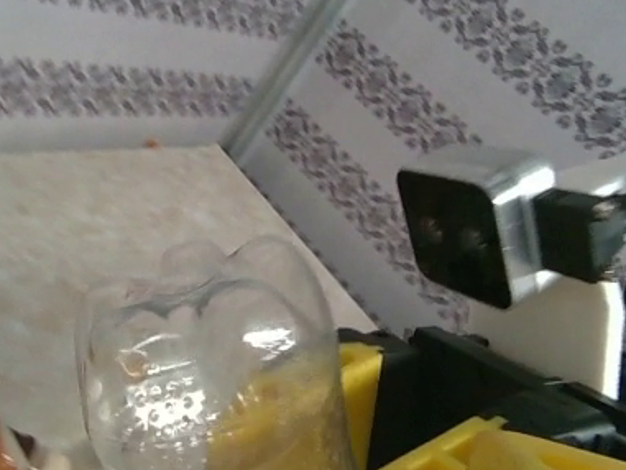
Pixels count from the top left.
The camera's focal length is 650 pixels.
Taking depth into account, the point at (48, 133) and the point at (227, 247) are 24.3 cm apart.
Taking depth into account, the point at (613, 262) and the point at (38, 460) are 36.3 cm apart.
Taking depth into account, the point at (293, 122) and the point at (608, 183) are 77.3 cm apart.
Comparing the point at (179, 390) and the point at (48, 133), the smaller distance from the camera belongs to the point at (179, 390).
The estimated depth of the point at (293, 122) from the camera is 93.4 cm.
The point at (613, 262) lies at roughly 18.2 cm from the camera.
